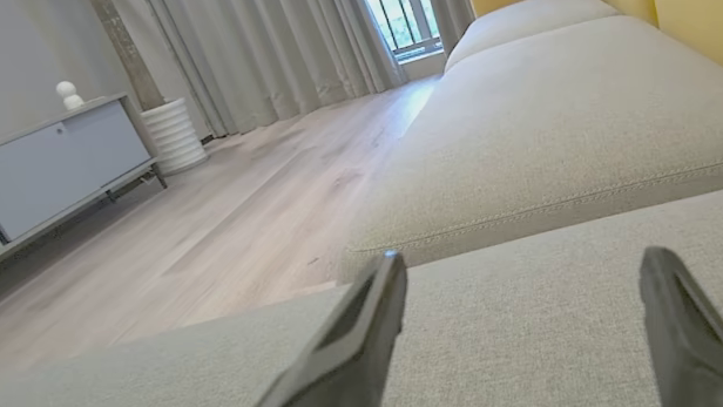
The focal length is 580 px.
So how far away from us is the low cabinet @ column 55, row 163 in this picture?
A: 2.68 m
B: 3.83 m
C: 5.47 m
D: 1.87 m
A
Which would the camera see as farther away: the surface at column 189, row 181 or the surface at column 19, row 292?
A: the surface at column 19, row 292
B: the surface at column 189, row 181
B
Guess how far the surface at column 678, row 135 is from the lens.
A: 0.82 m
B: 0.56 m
B
